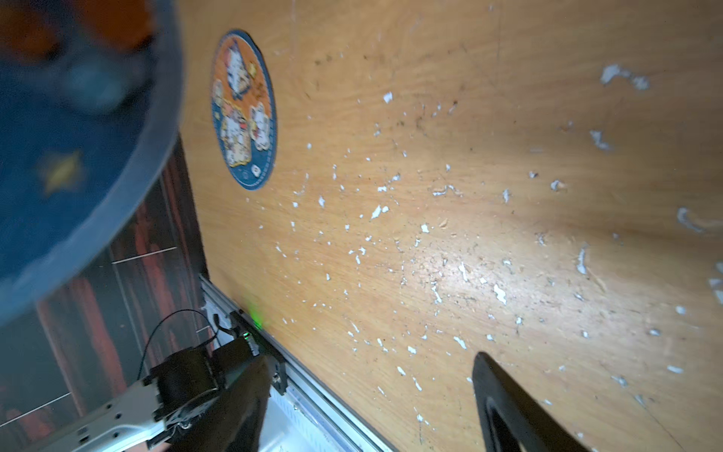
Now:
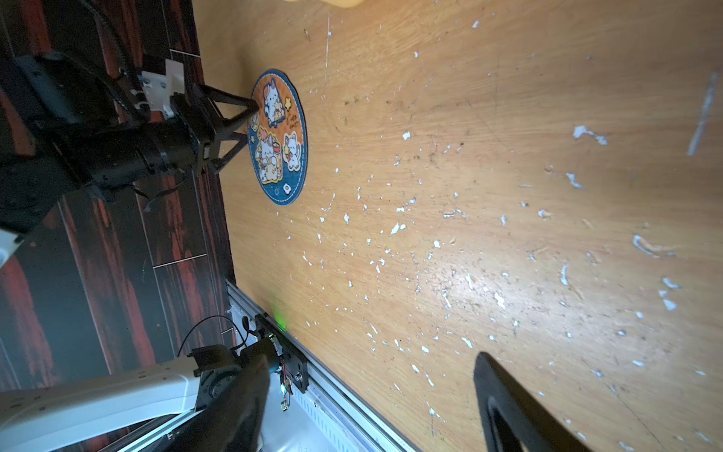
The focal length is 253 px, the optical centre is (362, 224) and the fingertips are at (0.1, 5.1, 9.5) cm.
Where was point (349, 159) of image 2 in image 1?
[323, 131]
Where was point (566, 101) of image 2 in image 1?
[593, 33]
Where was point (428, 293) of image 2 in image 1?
[415, 286]
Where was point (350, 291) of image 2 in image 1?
[328, 285]
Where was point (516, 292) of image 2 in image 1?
[520, 283]
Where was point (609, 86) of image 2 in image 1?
[654, 6]
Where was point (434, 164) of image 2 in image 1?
[422, 130]
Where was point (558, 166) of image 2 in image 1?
[579, 122]
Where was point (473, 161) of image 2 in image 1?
[469, 123]
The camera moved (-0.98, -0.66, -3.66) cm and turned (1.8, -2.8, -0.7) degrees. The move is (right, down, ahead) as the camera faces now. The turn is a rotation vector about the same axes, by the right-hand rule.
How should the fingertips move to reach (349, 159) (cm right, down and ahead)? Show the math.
Same point in image 1: (323, 131)
Lens distortion: small, but non-square pixels can throw off triangulation
Depth by eye: about 27.1 cm
Right of the camera: about -1.4 cm
Down from the camera: about -6.5 cm
Offset = (right, down, depth) - fingertips = (-1.4, -6.5, 27.1) - (0.1, 5.1, 9.5) = (-1.5, -11.6, 17.6) cm
Between the fingers? no
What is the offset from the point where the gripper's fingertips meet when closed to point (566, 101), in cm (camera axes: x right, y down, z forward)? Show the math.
Same point in image 1: (593, 33)
Lens distortion: small
Without the rotation = (593, 33) rotated by (-1.8, 2.8, 0.7) degrees = (613, 40)
Parallax in y = 40 - 101 = -61 px
Pixels from centre = 40 - 224 = -184 px
Depth = (focal length * move down - pixels from centre * move ahead) / parallax = (253 * (-0.66) - (-184) * (-3.66)) / (-61) = (-166.98 - 673.44) / (-61) = -840.42 / (-61) = 13.8 cm
Right of the camera: about 11.1 cm
Down from the camera: about -6.3 cm
Offset = (right, down, depth) - fingertips = (11.1, -6.3, 13.8) - (0.1, 5.1, 9.5) = (11.0, -11.4, 4.3) cm
Between the fingers? no
